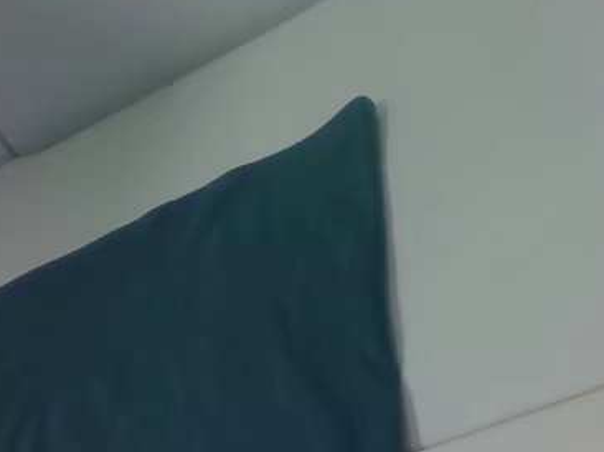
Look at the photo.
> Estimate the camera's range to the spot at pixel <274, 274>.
54.7 centimeters
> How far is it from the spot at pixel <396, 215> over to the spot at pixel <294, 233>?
6.7 centimeters
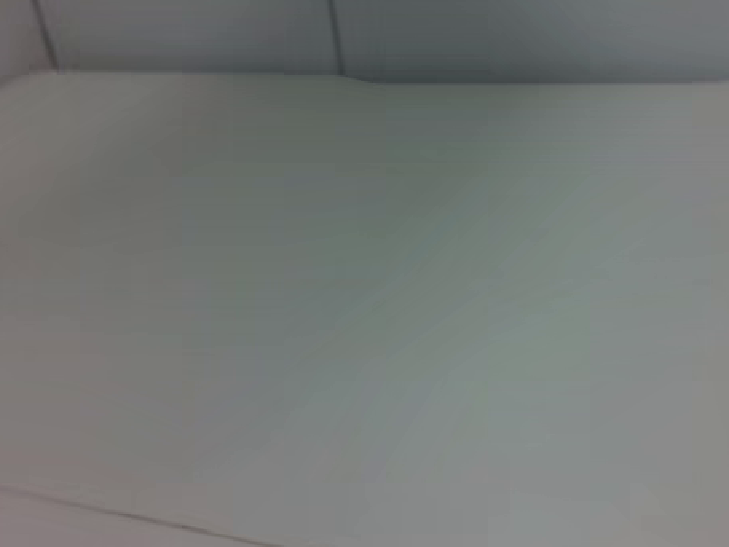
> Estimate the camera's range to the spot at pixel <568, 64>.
84.1 centimeters
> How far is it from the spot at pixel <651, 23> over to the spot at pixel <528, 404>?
45.5 centimeters
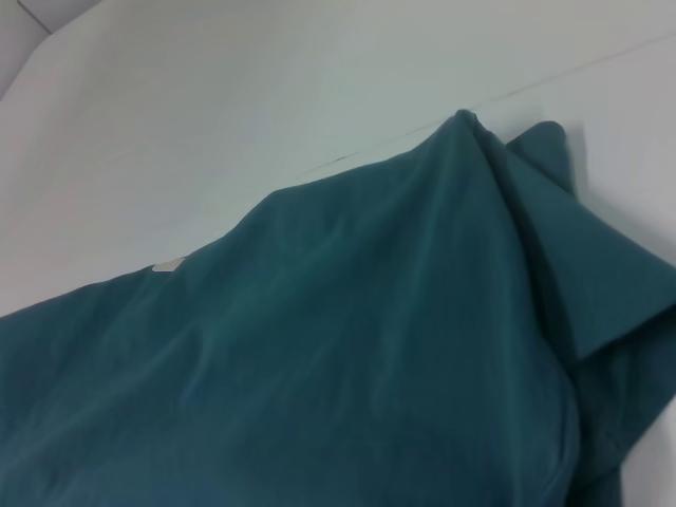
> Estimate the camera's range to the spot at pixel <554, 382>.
23.3 centimeters
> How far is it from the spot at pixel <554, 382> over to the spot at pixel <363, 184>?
17.1 centimeters
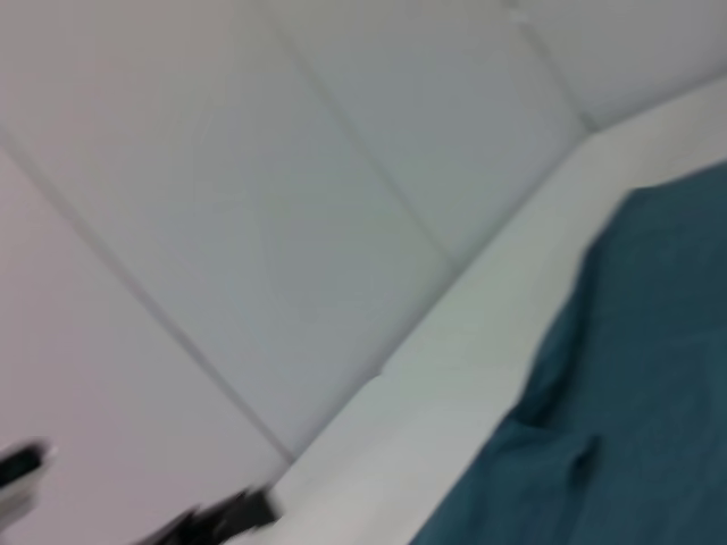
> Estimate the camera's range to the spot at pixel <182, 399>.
85.3 centimeters
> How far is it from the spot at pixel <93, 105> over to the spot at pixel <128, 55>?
7.8 centimeters
